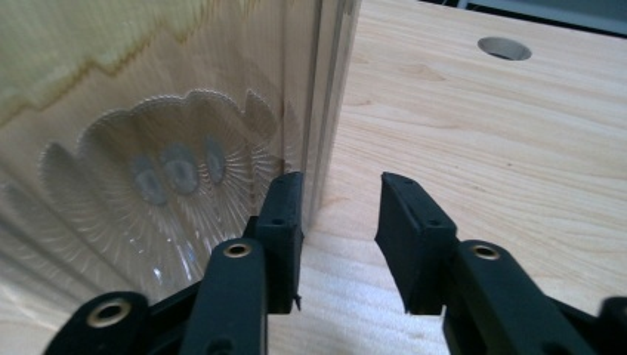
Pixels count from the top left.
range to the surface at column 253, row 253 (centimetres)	7
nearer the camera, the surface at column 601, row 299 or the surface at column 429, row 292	surface at column 429, row 292
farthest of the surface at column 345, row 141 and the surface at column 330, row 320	surface at column 345, row 141
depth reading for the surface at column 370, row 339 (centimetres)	13
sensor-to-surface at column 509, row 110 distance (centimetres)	24
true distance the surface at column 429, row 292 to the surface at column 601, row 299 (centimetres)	13
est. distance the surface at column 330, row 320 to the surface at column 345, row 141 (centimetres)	12
